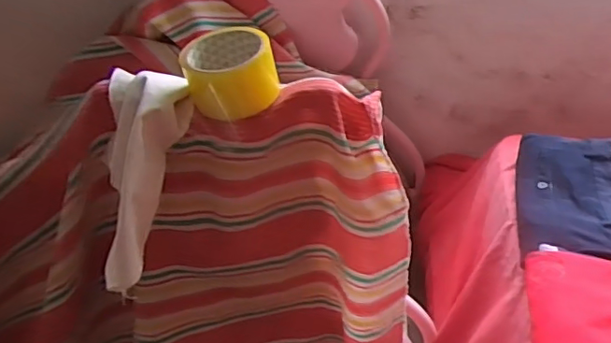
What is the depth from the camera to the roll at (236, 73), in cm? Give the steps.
Edges: (188, 87), (275, 61)
Real size parallel to the image plane: about 9.4 cm
Apparent size = sqrt((275 - 188)^2 + (87 - 61)^2) = 91 px
Focal length: about 560 px
Distance = focal length * real size / apparent size = 560 * 9.4 / 91 = 57.8 cm
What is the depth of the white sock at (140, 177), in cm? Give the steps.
Edges: (130, 72), (126, 294)
Real size parallel to the image plane: about 22.6 cm
Apparent size = sqrt((130 - 126)^2 + (294 - 72)^2) = 222 px
Distance = focal length * real size / apparent size = 560 * 22.6 / 222 = 57.0 cm
